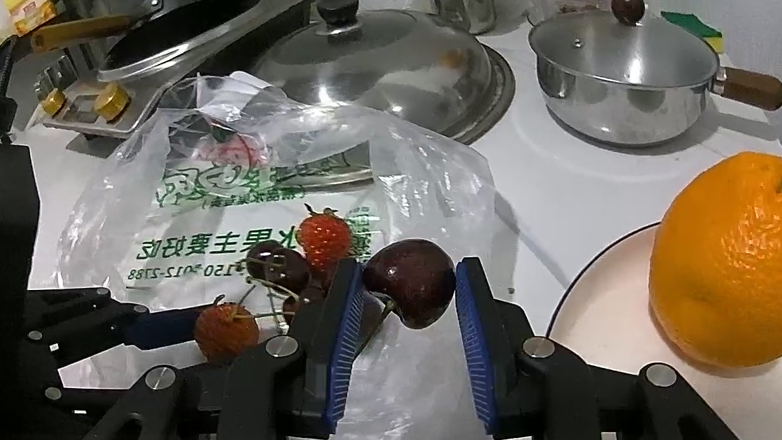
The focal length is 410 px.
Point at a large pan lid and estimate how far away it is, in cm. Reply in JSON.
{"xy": [388, 73], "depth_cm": 34.3}
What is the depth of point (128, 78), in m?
0.40
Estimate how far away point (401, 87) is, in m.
0.34
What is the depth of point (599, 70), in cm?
30.5
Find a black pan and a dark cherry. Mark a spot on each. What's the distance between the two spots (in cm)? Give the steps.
Black pan: at (181, 6), depth ~ 50.6 cm
Dark cherry: at (411, 283), depth ~ 11.4 cm
Offset in the image plane ~ 42.4 cm
Depth offset = 50.6 - 11.4 = 39.2 cm
Total distance = sqrt(offset in the image plane**2 + depth offset**2) = sqrt(42.4**2 + 39.2**2) = 57.7 cm
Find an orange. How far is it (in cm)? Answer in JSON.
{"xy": [741, 259], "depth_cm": 10.7}
